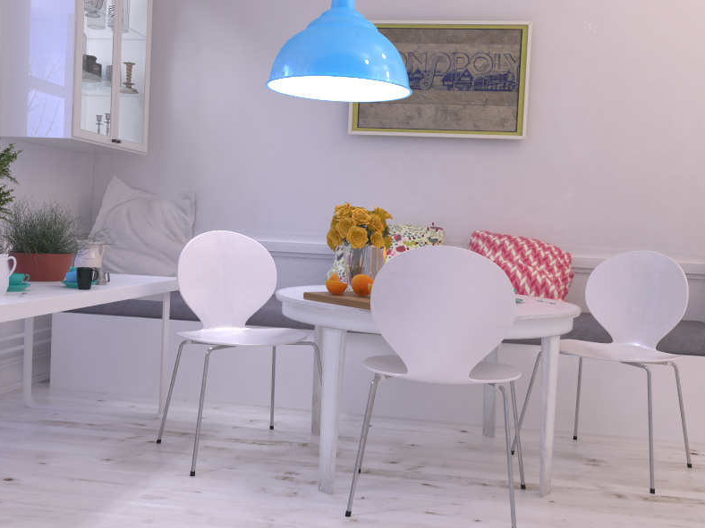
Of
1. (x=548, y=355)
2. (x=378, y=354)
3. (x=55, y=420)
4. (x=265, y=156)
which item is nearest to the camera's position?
(x=548, y=355)

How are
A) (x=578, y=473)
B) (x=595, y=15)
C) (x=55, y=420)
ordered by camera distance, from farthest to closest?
(x=595, y=15), (x=55, y=420), (x=578, y=473)

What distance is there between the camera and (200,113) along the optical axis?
4.61 meters

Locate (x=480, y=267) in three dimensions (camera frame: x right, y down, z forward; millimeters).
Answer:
(376, 10, 2316)

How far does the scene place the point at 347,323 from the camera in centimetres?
256

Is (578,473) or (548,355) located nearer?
(548,355)

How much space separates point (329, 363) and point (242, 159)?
224cm

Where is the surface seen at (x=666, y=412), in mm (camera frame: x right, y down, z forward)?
(1399, 661, 3510)

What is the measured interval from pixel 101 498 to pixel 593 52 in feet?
10.7

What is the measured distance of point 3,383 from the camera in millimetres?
3924

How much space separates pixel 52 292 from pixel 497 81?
8.60 feet

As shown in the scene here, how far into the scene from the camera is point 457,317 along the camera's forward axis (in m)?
2.33

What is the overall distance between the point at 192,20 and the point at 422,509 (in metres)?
3.23

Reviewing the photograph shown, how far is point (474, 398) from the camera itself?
366cm

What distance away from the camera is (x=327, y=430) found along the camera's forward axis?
8.61ft

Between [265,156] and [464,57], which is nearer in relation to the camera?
[464,57]

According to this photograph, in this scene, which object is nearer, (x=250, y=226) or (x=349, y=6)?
(x=349, y=6)

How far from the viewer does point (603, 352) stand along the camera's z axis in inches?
125

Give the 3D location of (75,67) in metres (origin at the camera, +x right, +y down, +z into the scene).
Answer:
(-1.30, -0.92, 3.73)

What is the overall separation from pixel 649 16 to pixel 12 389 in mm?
3779

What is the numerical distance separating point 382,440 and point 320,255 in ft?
4.77

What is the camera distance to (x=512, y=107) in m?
4.24

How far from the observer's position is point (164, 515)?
2.38 m
